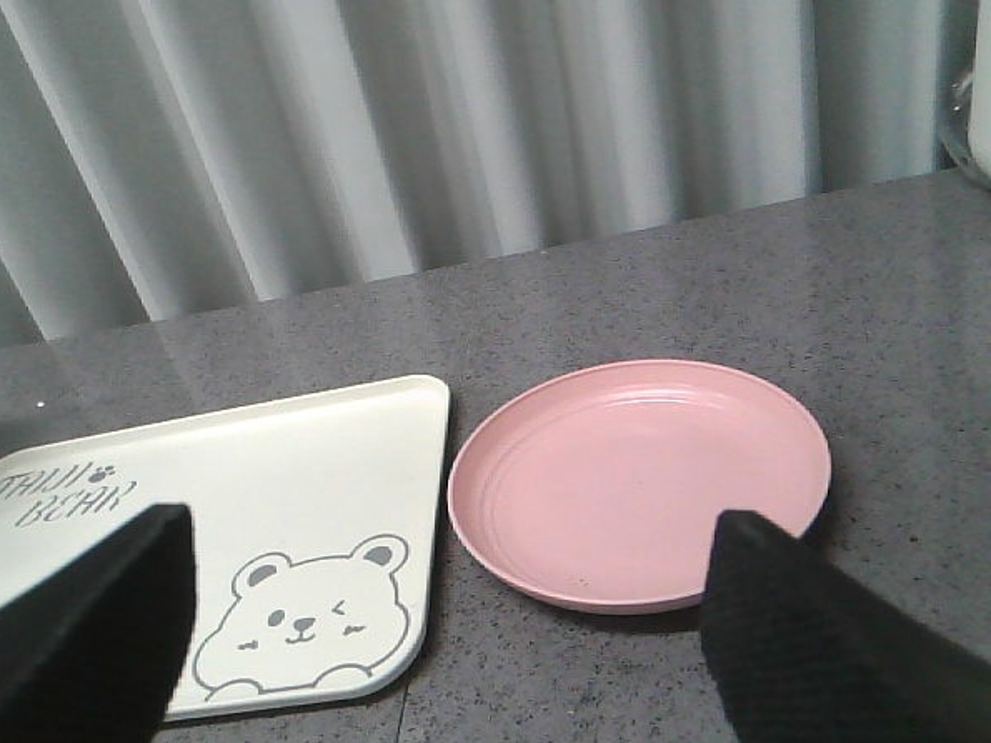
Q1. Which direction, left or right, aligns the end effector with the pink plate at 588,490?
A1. Right.

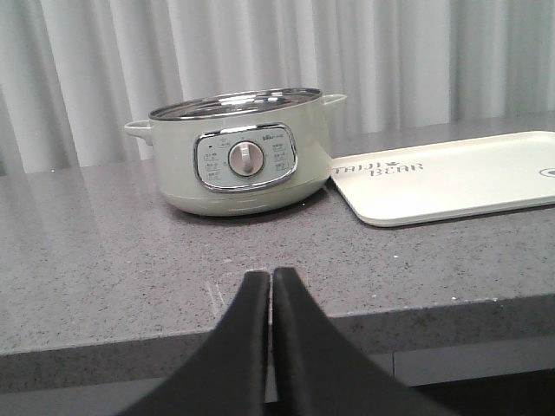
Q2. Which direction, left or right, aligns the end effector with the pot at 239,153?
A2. Left.

